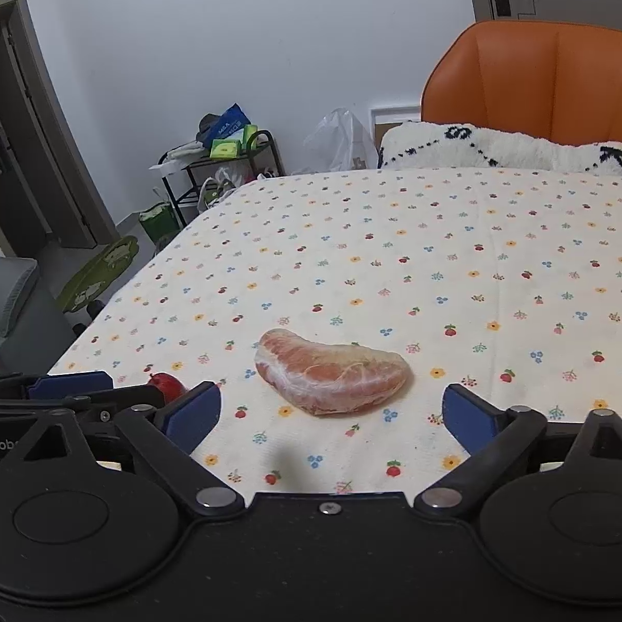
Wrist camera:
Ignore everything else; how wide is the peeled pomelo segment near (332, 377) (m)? 0.038m
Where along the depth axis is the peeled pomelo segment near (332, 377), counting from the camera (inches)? 7.1in
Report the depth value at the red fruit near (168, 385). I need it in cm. 20.4cm
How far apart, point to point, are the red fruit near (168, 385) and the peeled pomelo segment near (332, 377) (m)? 0.098m
